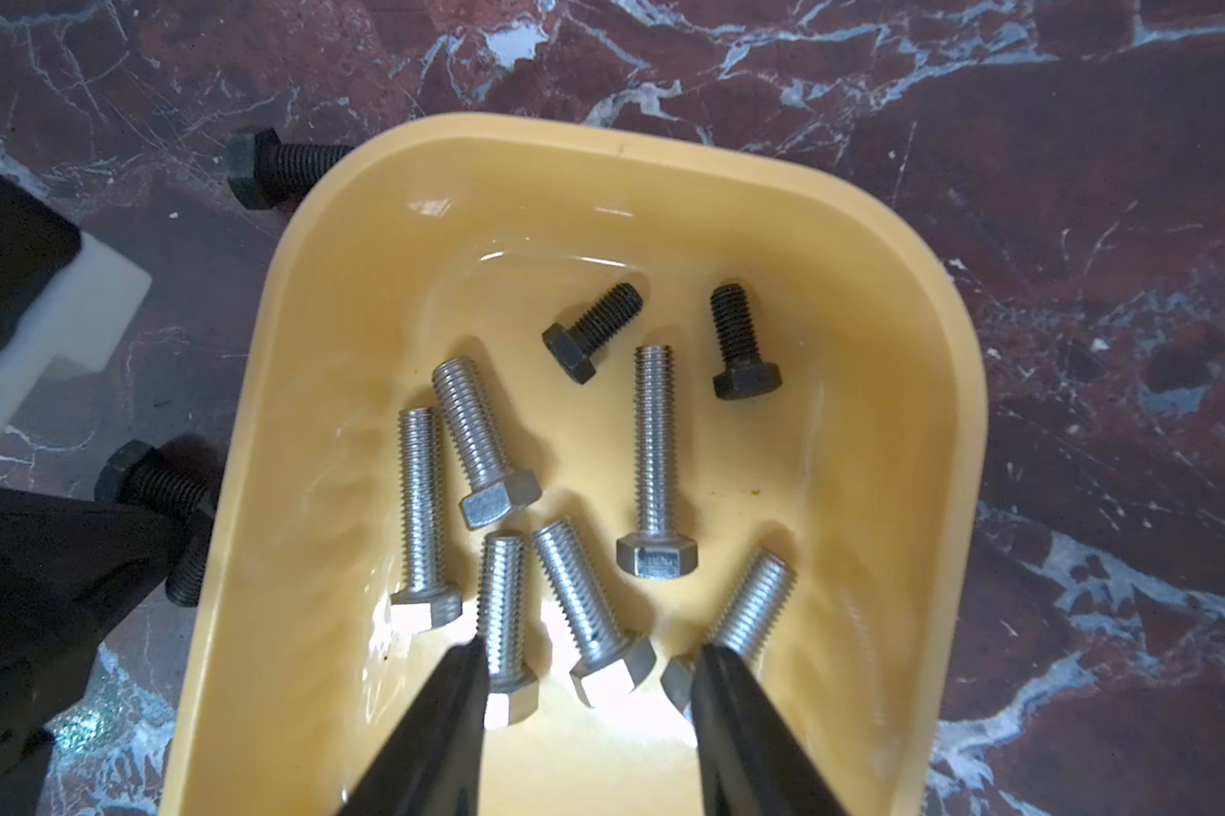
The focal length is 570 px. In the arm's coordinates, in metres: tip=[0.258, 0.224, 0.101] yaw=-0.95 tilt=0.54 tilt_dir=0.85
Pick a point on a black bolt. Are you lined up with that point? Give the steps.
Black bolt: at (574, 344)
Spot straight below the gripper: (624, 538)
Error right in the picture: about -0.014 m
Error up in the picture: about 0.056 m
Picture right, in the arm's axes = (cos(yaw), sin(yaw)) = (cos(-0.95), sin(-0.95)) = (0.582, -0.813)
Picture up, in the arm's axes = (-sin(yaw), cos(yaw)) = (0.813, 0.582)
Move = error right * picture right + error up * picture up = -0.014 * (0.582, -0.813) + 0.056 * (0.813, 0.582) = (0.037, 0.044) m
Goal = tip + move = (0.258, 0.224) + (0.037, 0.044) = (0.295, 0.268) m
Distance to move = sqrt(0.037^2 + 0.044^2) = 0.057 m
Lined up (within 0.02 m)? 0.057 >= 0.02, so no
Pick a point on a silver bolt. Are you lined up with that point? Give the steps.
Silver bolt: at (658, 554)
Spot straight below the gripper: (624, 538)
Error right in the picture: about 0.011 m
Error up in the picture: about -0.002 m
Picture right, in the arm's axes = (cos(yaw), sin(yaw)) = (cos(-0.95), sin(-0.95)) = (0.582, -0.813)
Picture up, in the arm's axes = (-sin(yaw), cos(yaw)) = (0.813, 0.582)
Move = error right * picture right + error up * picture up = 0.011 * (0.582, -0.813) + (-0.002) * (0.813, 0.582) = (0.005, -0.010) m
Goal = tip + move = (0.258, 0.224) + (0.005, -0.010) = (0.263, 0.214) m
Distance to move = sqrt(0.005^2 + (-0.010)^2) = 0.011 m
Lined up (within 0.02 m)? 0.011 < 0.02, so yes
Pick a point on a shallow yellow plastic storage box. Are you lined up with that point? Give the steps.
Shallow yellow plastic storage box: at (473, 225)
Spot straight below the gripper: (624, 538)
Error right in the picture: about -0.047 m
Error up in the picture: about 0.091 m
Picture right, in the arm's axes = (cos(yaw), sin(yaw)) = (cos(-0.95), sin(-0.95)) = (0.582, -0.813)
Picture up, in the arm's axes = (-sin(yaw), cos(yaw)) = (0.813, 0.582)
Move = error right * picture right + error up * picture up = -0.047 * (0.582, -0.813) + 0.091 * (0.813, 0.582) = (0.047, 0.091) m
Goal = tip + move = (0.258, 0.224) + (0.047, 0.091) = (0.305, 0.315) m
Distance to move = sqrt(0.047^2 + 0.091^2) = 0.102 m
Lined up (within 0.02 m)? 0.102 >= 0.02, so no
